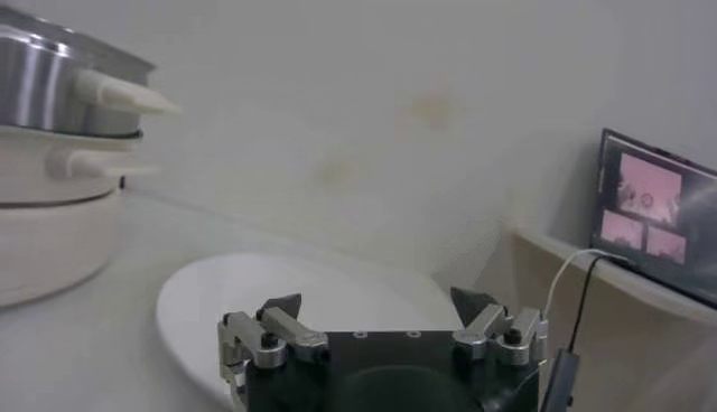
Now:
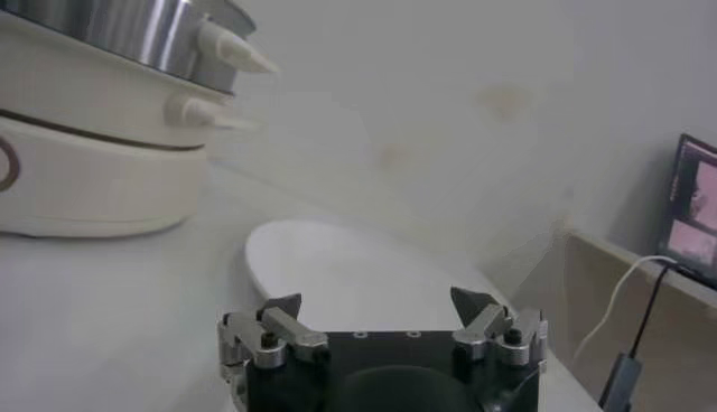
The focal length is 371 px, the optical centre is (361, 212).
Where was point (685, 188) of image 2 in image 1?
[610, 179]
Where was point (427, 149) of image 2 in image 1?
[366, 163]
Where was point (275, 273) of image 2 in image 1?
[195, 318]
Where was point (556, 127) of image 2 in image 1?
[488, 131]
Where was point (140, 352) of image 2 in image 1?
out of view
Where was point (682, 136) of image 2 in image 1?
[604, 130]
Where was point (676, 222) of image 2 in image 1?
[606, 212]
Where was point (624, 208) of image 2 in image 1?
[561, 203]
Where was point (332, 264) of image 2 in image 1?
[265, 296]
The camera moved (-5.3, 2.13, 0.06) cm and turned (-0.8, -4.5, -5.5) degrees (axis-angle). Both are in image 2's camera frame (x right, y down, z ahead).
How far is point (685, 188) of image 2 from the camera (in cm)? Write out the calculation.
Match in image 1: (610, 179)
Lens distortion: small
Without the rotation = (610, 179) rotated by (0.8, 4.5, 5.5) degrees = (657, 199)
Disparity in x = 657 - 685 = -28 px
Pixels from centre = 657 - 361 = 296 px
Depth = (focal length × move right - pixels from centre × move ahead) / disparity = (371 × (-5.3) - 296 × 0.06) / (-28) = (-1966.3 - 17.76) / (-28) = -1984.06 / (-28) = 70.9 cm
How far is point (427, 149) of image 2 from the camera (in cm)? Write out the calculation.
Match in image 1: (366, 163)
Lens distortion: small
Without the rotation = (366, 163) rotated by (0.8, 4.5, 5.5) degrees = (400, 160)
Disparity in x = 400 - 427 = -27 px
Pixels from centre = 400 - 361 = 39 px
Depth = (focal length × move right - pixels from centre × move ahead) / disparity = (371 × (-5.3) - 39 × 0.06) / (-27) = (-1966.3 - 2.34) / (-27) = -1968.64 / (-27) = 72.9 cm
